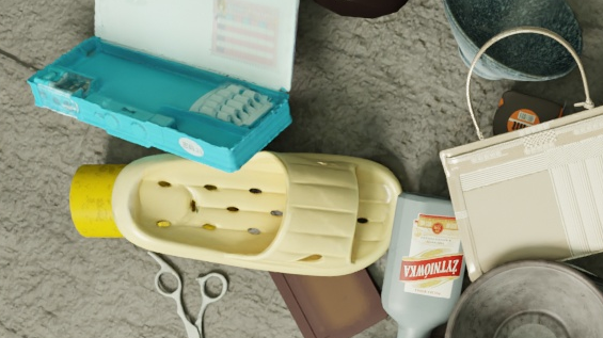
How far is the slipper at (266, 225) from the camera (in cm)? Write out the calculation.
Opposite edges: (112, 199), (394, 218)
True size across the line of sight ≈ 24.7 cm
Size in the image = √((394 - 112)² + (218 - 199)²) = 283 px
Focal length ≈ 980 px
Distance from the camera = focal length × true size / size in the image = 980 × 24.7 / 283 = 85.5 cm
